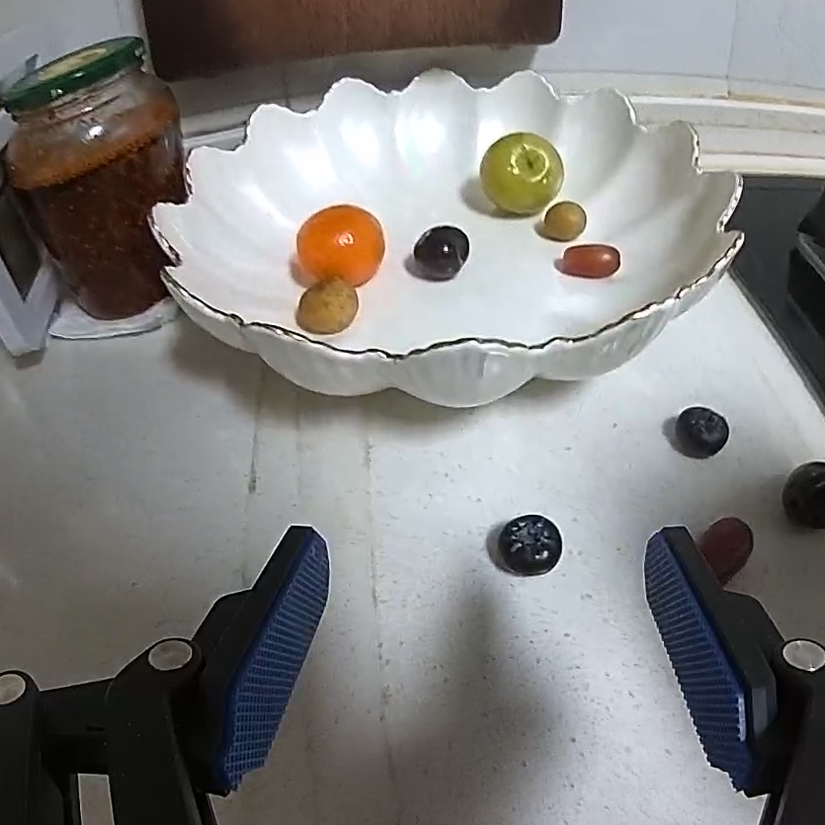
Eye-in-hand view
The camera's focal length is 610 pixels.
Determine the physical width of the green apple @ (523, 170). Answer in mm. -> 46mm.
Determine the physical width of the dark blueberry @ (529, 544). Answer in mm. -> 22mm.
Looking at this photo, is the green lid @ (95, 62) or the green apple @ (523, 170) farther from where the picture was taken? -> The green apple.
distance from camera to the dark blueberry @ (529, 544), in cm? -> 19.9cm.
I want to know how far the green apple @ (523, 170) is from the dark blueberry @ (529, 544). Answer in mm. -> 210mm.
